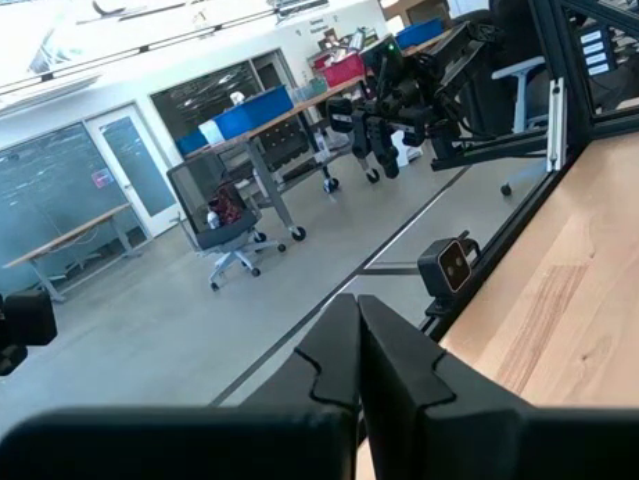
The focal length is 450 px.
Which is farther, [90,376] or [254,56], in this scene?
[254,56]

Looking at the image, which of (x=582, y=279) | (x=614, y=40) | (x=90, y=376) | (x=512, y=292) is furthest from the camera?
(x=90, y=376)

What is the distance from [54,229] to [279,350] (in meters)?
3.742

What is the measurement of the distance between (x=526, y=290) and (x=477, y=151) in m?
0.487

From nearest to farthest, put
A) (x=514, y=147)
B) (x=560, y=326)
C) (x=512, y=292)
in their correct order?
(x=560, y=326), (x=512, y=292), (x=514, y=147)

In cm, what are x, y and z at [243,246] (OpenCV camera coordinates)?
(-63.1, 5.1, 373.9)

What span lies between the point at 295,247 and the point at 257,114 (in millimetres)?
1110

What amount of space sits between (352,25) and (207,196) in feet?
11.590

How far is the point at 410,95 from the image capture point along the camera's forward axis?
0.848 meters

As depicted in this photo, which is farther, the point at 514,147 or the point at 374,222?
the point at 374,222

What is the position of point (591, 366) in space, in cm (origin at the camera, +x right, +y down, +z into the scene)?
(19.1, 8.9, 31.6)

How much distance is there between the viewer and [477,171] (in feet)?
11.532

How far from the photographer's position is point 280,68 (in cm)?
570.0

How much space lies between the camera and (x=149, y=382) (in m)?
2.612

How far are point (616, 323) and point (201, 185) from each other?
3173 mm

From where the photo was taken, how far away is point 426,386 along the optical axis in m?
0.064

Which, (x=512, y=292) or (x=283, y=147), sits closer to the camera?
(x=512, y=292)

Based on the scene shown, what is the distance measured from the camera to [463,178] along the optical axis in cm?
351.4

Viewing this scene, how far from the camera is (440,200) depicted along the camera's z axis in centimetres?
329.8

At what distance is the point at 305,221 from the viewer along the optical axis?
4.375m

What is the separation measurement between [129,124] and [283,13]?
2.299m

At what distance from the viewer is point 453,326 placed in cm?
42.7

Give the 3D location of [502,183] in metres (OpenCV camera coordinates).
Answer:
(1.236, -0.380, 3.043)
